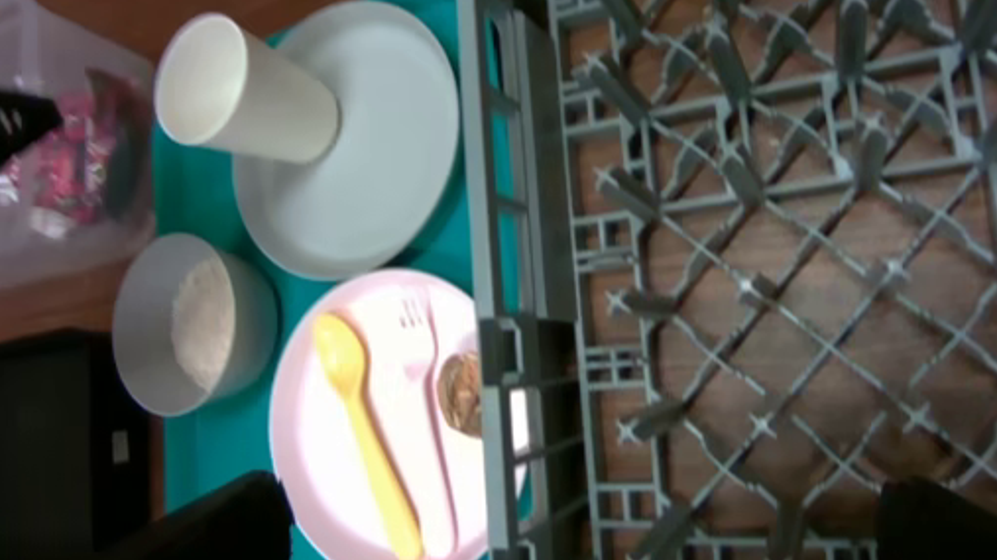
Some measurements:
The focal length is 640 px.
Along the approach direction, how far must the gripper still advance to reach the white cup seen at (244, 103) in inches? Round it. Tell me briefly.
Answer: Estimated 12 in.
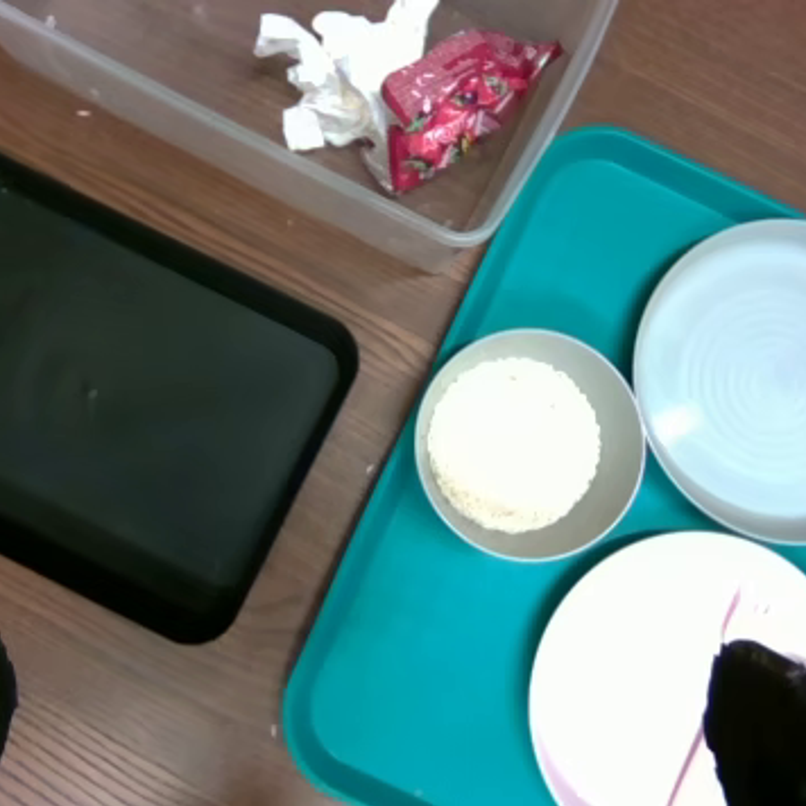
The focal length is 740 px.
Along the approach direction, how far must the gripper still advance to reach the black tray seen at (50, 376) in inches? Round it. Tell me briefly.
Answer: Estimated 12 in.
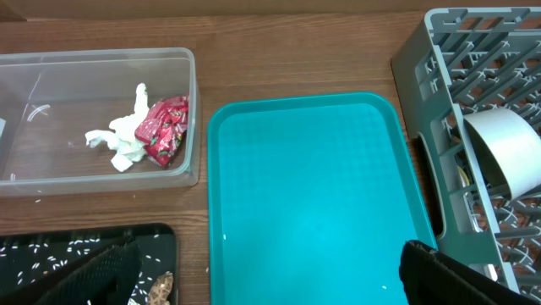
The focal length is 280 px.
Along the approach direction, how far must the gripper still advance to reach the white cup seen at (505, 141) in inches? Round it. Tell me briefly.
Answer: Estimated 8 in.
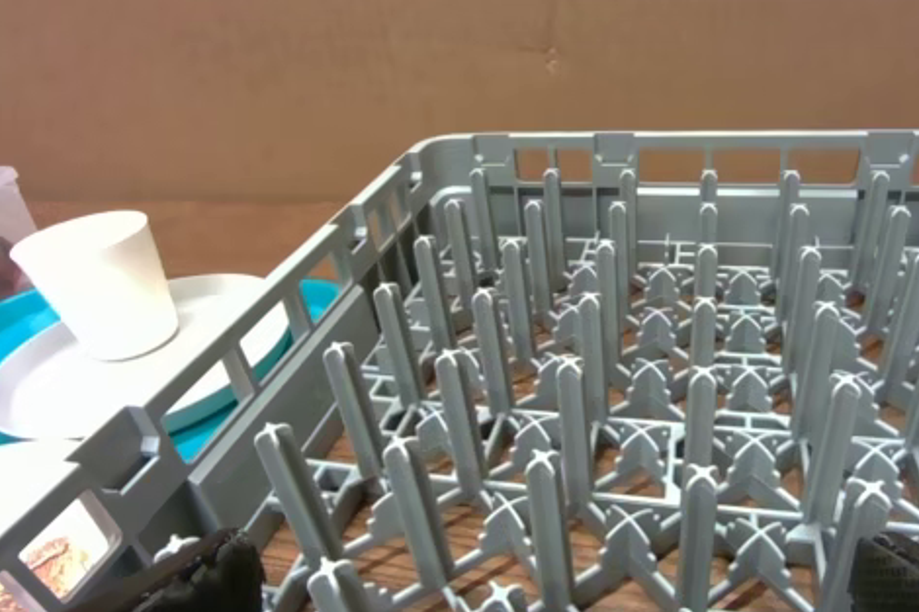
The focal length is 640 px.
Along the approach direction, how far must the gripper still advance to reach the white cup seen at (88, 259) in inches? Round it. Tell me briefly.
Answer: Estimated 12 in.
